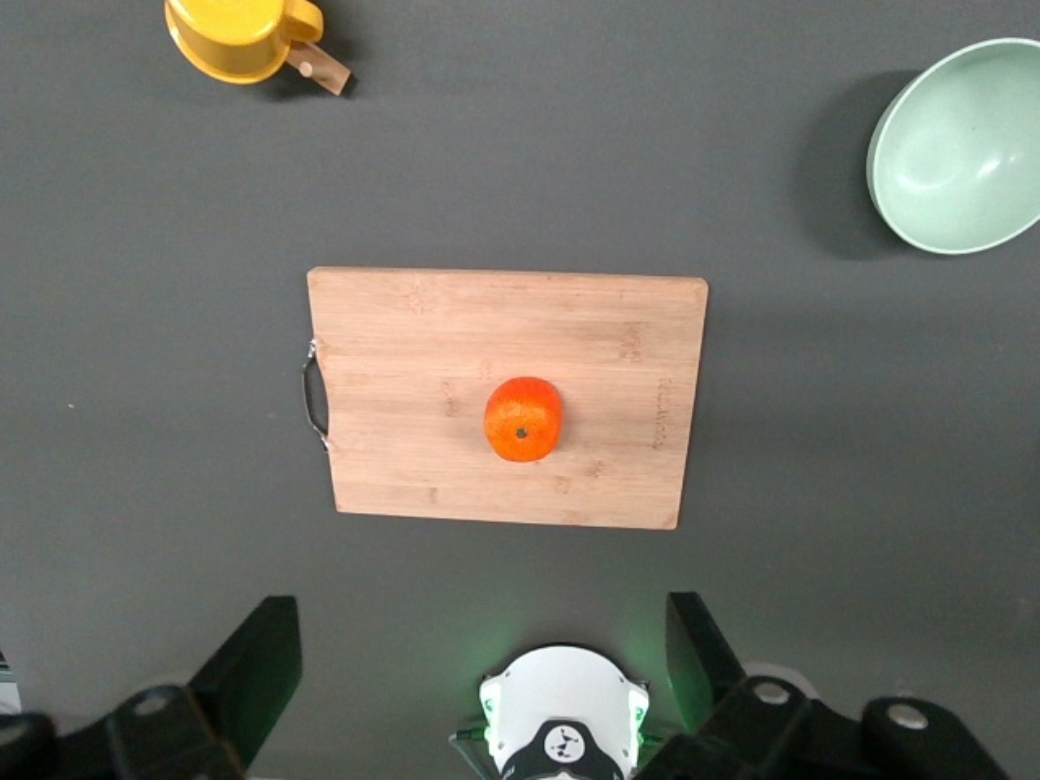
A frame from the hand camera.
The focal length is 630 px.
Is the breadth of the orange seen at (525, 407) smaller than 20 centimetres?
yes
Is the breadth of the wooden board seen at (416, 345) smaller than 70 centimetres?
yes
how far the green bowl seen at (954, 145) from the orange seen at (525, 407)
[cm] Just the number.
37.3
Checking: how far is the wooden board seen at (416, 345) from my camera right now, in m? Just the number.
0.544
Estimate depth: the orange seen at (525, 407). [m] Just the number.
0.506
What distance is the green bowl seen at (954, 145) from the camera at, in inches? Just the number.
18.1
